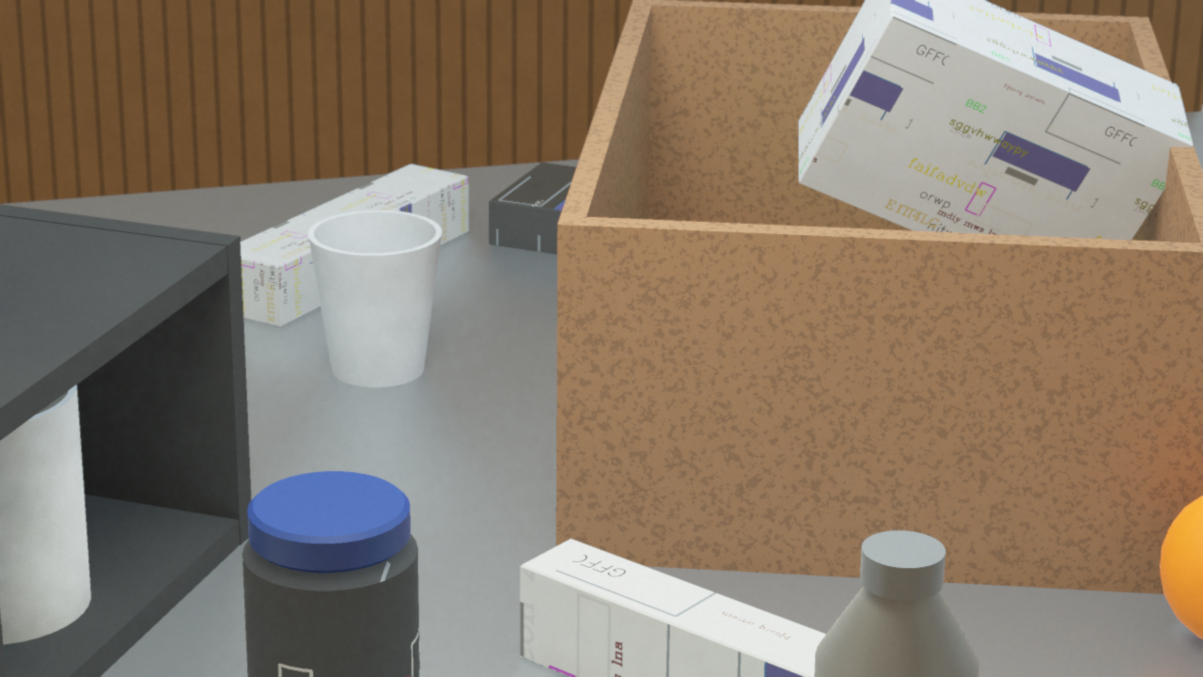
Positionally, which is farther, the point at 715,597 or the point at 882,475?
the point at 882,475

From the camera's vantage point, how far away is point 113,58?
3.901m

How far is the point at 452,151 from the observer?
152.48 inches

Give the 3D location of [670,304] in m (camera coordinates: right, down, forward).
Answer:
(0.031, -0.016, 1.216)

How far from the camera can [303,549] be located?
3.220ft

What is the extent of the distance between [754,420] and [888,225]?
0.395 m

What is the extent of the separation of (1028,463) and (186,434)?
1.300 ft

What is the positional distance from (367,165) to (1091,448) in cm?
275.5

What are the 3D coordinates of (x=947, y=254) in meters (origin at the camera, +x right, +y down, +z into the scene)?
(0.155, -0.038, 1.194)

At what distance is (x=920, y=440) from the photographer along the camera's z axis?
4.033ft

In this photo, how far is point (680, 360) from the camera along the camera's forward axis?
1.226 meters

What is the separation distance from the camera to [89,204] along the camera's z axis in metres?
1.741

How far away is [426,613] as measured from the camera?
4.005 feet

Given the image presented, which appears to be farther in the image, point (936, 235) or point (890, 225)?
point (890, 225)

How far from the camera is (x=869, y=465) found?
1237 millimetres

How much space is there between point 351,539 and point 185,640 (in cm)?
24.0

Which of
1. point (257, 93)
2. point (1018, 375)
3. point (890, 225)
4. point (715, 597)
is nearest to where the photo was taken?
point (715, 597)

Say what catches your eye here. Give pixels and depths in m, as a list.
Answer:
- box (987, 125): 1.323 m
- jar (331, 579): 0.986 m
